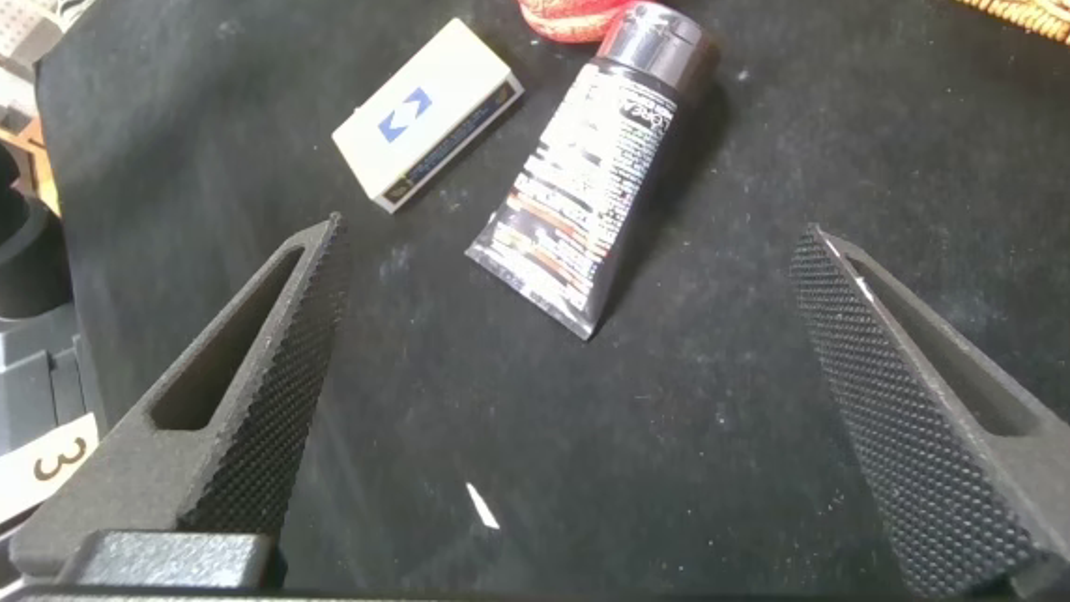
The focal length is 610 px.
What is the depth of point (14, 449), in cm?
42.9
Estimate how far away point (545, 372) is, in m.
0.251
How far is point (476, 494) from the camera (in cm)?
24.5
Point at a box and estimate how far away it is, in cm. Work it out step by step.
Pixel: (451, 88)
Edge pixels: (358, 178), (491, 52)
Span in the image = sqrt((491 - 358)**2 + (178 - 52)**2) = 183 px
Real span ~ 9.6 cm
Distance from the camera = focal length * real span / span in the image = 610 * 9.6 / 183 = 32.0 cm
